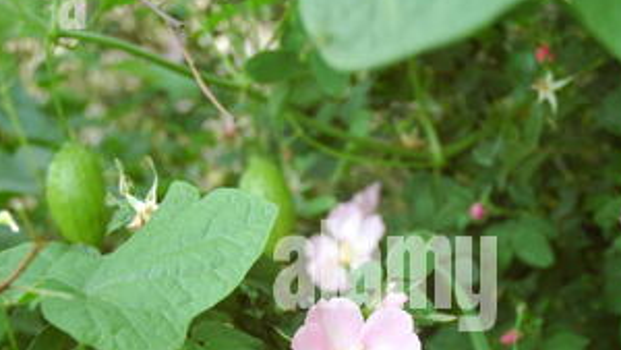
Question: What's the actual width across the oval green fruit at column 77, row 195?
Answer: 18 millimeters

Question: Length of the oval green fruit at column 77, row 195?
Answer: 32 millimeters

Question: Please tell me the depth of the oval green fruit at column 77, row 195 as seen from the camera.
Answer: 433 millimeters

